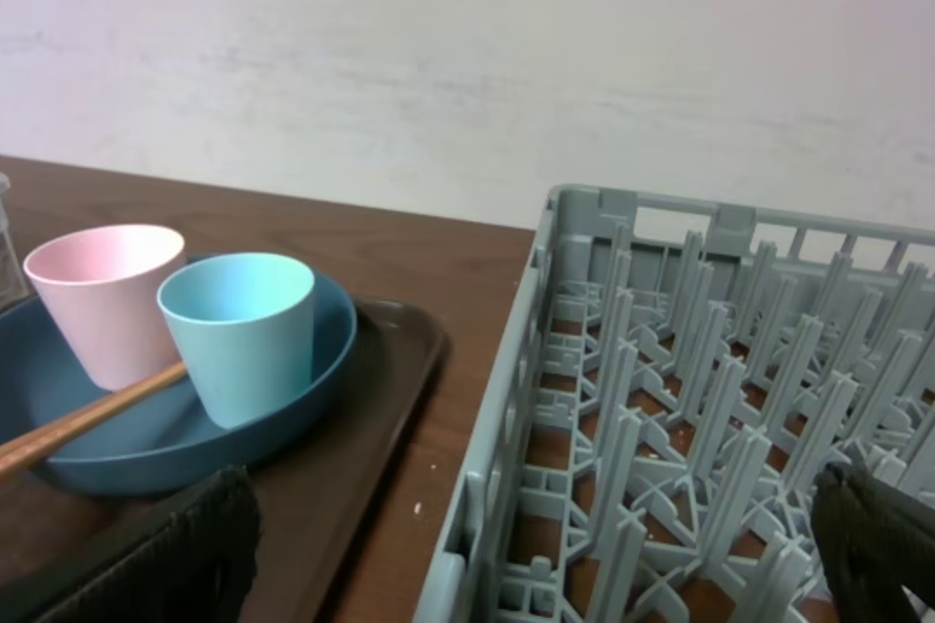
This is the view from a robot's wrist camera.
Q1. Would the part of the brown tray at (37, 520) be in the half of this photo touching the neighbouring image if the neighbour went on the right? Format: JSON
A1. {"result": "no"}

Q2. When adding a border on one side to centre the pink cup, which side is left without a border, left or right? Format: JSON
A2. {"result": "right"}

